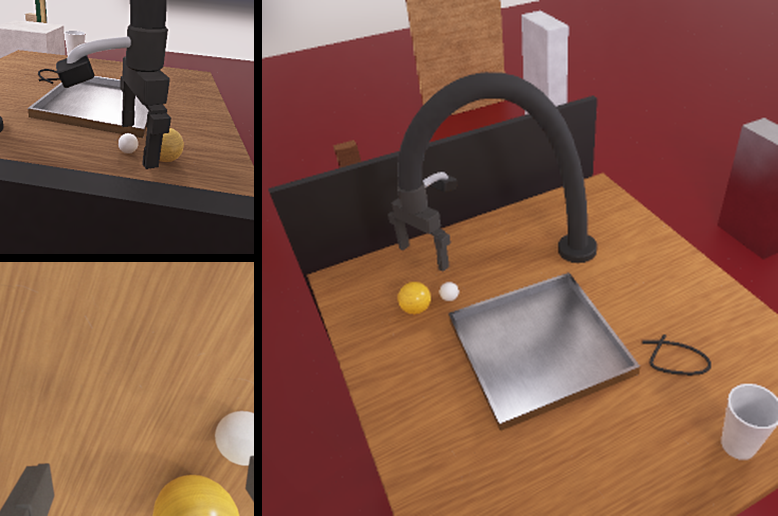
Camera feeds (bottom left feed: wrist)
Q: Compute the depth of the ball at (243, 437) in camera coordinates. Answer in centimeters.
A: From where the picture was taken, the ball at (243, 437) is about 17.7cm away.
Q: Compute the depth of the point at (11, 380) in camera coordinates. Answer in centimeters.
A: From where the picture was taken, the point at (11, 380) is about 19.8cm away.
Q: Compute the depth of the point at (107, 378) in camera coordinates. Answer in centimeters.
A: From where the picture was taken, the point at (107, 378) is about 19.8cm away.
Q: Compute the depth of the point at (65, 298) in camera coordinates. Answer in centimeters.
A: From where the picture was taken, the point at (65, 298) is about 17.8cm away.
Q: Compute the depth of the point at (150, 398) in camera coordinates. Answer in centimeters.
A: From where the picture was taken, the point at (150, 398) is about 20.4cm away.
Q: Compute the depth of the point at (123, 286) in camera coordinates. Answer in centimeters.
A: From where the picture was taken, the point at (123, 286) is about 17.5cm away.
